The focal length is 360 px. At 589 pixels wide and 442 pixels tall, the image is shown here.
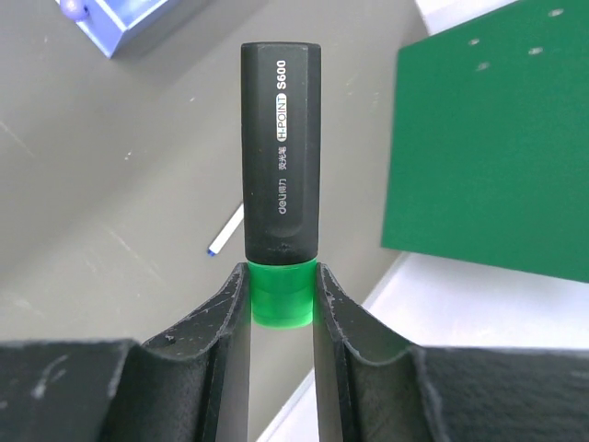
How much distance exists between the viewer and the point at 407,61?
1.643ft

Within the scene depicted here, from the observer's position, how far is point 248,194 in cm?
12.4

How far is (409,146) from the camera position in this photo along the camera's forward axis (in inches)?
19.36

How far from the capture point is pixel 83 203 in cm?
32.3

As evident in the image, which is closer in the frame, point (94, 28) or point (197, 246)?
point (94, 28)

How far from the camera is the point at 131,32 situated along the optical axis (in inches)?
11.54

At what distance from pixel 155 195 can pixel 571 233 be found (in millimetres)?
395

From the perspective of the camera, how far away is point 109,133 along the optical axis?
33.0 centimetres

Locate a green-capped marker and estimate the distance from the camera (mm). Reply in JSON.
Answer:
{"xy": [281, 157], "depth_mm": 118}

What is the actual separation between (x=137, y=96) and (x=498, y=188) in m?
0.381

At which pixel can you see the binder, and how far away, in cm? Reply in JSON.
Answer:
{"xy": [497, 138], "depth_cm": 38.9}

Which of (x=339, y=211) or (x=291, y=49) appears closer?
(x=291, y=49)

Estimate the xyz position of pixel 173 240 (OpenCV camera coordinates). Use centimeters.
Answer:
(-12.4, 1.7, 37.0)

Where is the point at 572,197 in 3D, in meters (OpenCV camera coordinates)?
(0.256, -0.024, 0.327)

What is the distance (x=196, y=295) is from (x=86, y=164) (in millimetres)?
167

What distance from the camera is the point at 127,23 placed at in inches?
12.83

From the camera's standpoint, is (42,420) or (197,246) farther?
(197,246)

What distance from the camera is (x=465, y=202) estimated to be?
1.372ft

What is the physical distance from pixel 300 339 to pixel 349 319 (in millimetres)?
398
